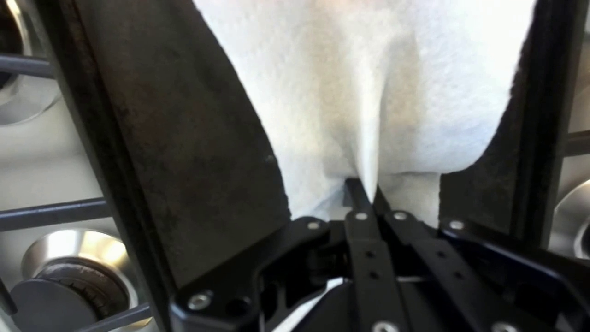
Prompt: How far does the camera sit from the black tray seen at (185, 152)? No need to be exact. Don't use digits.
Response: One hundred sixty-seven millimetres

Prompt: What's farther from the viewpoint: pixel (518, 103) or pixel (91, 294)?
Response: Pixel (91, 294)

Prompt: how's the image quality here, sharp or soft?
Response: a bit soft and grainy

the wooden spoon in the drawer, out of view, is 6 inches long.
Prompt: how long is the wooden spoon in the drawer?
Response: the wooden spoon is 6 inches long.

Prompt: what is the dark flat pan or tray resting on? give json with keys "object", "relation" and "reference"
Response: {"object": "dark pan or tray", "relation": "on", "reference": "stovetop"}

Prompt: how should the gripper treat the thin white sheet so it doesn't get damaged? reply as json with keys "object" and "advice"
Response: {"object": "paper towel", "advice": "pinch it gently and move it slowly without yanking, since it can tear"}

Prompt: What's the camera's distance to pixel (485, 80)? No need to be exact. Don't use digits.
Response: One hundred thirty-nine millimetres

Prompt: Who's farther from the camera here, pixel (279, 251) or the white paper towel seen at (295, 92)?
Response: The white paper towel seen at (295, 92)

